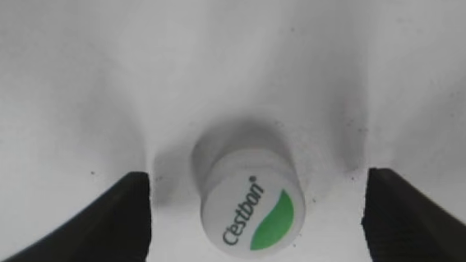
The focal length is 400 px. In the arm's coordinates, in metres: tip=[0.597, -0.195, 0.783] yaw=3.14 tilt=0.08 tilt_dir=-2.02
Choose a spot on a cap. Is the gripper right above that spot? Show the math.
Cap: at (248, 208)
Spot straight below the gripper: (261, 201)
Error right in the picture ≈ -0.004 m
Error up in the picture ≈ 0.002 m
Picture right, in the arm's axes = (cos(yaw), sin(yaw)) = (cos(3.14), sin(3.14)) = (-1.000, 0.002)
Picture up, in the arm's axes = (-sin(yaw), cos(yaw)) = (-0.002, -1.000)
Move = error right × picture right + error up × picture up = -0.004 × (-1.000, 0.002) + 0.002 × (-0.002, -1.000) = (0.004, -0.002) m
Target = tip + move = (0.597, -0.195) + (0.004, -0.002) = (0.601, -0.197) m
Length of the move = √(0.004² + (-0.002)²) = 0.004 m
Lined up (within 0.02 m)? 0.004 < 0.02, so yes
